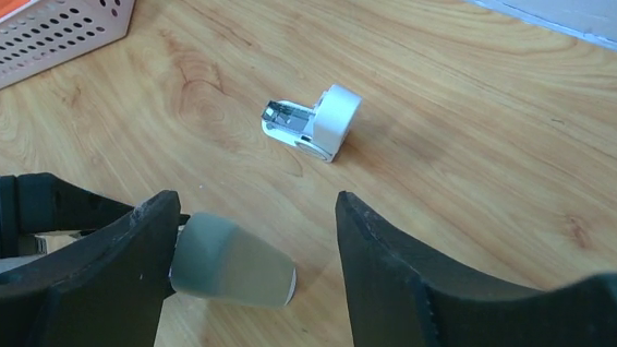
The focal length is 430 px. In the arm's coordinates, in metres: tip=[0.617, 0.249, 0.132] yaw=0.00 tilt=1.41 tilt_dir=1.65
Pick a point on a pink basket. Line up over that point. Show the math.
Pink basket: pixel (83, 14)
Going straight down, the gripper lands at: (351, 268)
Offset right in the picture ≈ -0.228 m
Offset up in the picture ≈ 0.258 m
Picture right, in the arm's axes = (cos(yaw), sin(yaw)) = (cos(0.00), sin(0.00)) = (1.000, 0.000)
Picture up, in the arm's axes = (-sin(yaw), cos(yaw)) = (0.000, 1.000)
Move = offset right × picture right + offset up × picture up = -0.228 × (1.000, 0.000) + 0.258 × (0.000, 1.000) = (-0.228, 0.258) m
Goal = tip + move = (0.617, 0.249) + (-0.228, 0.258) = (0.389, 0.507) m
Distance to move = √((-0.228)² + 0.258²) = 0.344 m
Lined up before the move (within 0.02 m)? 0.344 ≥ 0.02, so no
